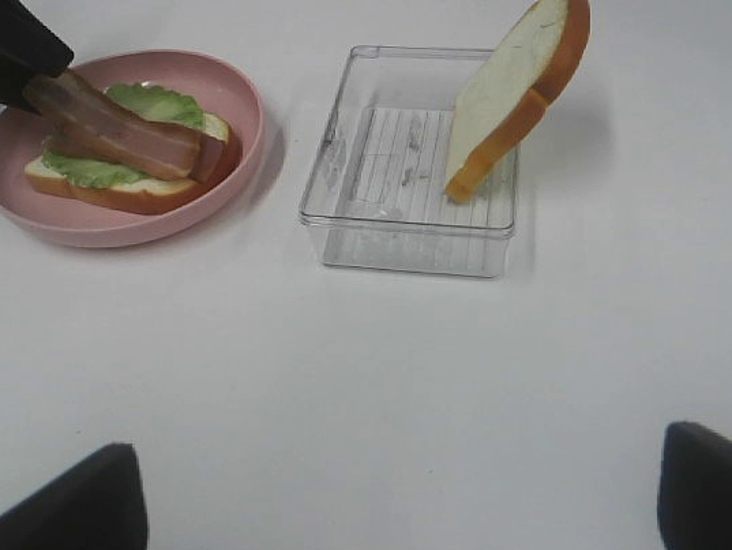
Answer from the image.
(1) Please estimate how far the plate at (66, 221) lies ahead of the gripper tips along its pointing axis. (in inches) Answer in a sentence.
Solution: Only counting the approach direction, the plate at (66, 221) is forward of the fingertip plane by 14.6in.
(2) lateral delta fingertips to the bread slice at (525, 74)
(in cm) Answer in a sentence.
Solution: The off-center distance of the bread slice at (525, 74) from the gripper centerline is 8.9cm right.
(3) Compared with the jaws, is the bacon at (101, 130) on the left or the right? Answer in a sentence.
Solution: To line up with the bacon at (101, 130), the gripper must shift left.
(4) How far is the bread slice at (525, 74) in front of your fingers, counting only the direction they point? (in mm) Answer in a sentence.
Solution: The along-axis distance from the fingertips to the bread slice at (525, 74) works out to 338mm.
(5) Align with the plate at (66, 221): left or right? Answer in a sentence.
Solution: Horizontally, the plate at (66, 221) is offset from the gripper to the left.
